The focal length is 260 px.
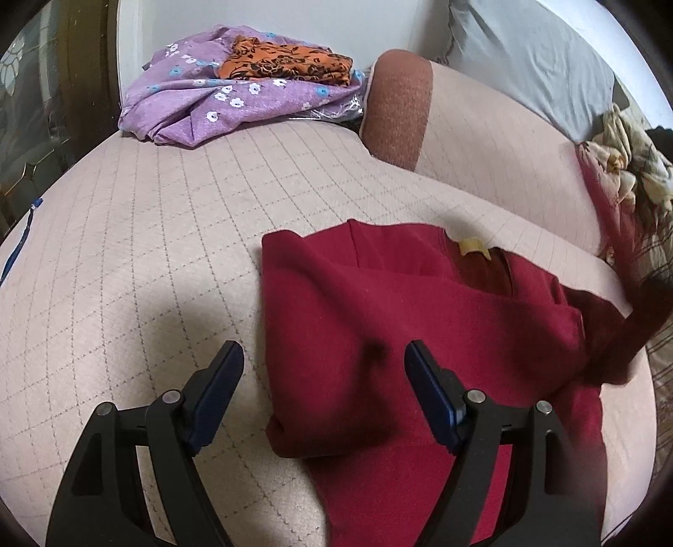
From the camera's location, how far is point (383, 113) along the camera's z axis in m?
0.370

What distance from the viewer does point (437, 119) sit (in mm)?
343

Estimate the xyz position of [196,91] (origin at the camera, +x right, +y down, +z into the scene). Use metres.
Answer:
(-0.198, -0.283, 0.290)

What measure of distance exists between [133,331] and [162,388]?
0.160 ft

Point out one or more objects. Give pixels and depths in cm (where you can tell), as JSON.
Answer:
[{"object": "dark red sweater", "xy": [404, 320]}, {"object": "crumpled floral cloth", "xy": [627, 152]}, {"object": "pink quilted bed", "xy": [139, 236], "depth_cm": 19.4}, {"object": "pink bolster", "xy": [463, 126], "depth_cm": 34.0}, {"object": "grey pillow", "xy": [530, 55]}, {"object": "orange patterned garment", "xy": [290, 63], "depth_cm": 36.5}]

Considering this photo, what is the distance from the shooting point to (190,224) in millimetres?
213

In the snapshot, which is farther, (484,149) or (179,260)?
(484,149)

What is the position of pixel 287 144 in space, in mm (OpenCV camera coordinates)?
(-50, -180, 328)

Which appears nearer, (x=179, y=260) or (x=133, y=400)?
(x=133, y=400)

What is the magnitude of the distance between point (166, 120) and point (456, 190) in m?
0.479

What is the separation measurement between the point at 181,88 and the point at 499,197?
1.949 ft

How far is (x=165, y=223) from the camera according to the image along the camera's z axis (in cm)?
20.8

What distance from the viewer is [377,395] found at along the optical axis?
11.3 cm

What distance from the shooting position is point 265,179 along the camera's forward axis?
27.3 centimetres

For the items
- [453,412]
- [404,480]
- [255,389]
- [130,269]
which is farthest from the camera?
[130,269]

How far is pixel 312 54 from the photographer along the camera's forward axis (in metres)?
0.415

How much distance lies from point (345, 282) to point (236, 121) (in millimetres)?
306

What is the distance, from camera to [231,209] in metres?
0.234
